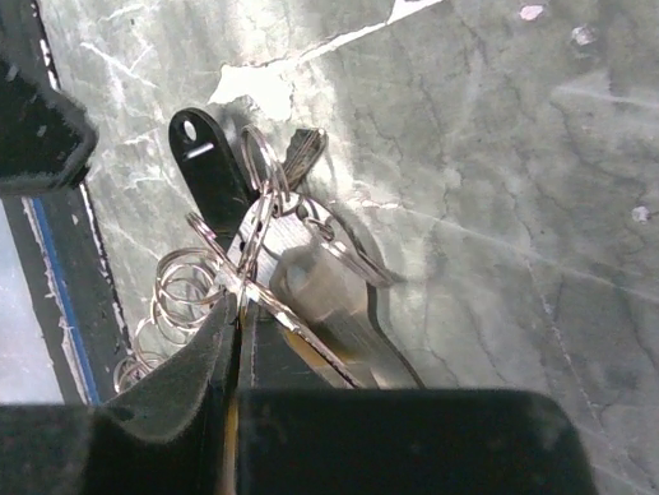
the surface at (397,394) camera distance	3.5 centimeters.
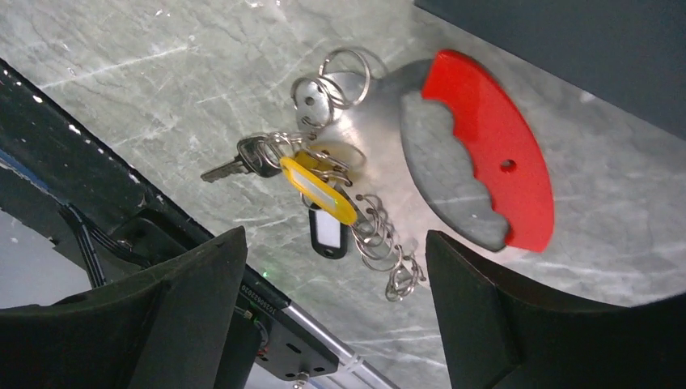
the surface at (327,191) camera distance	16.0 centimeters.
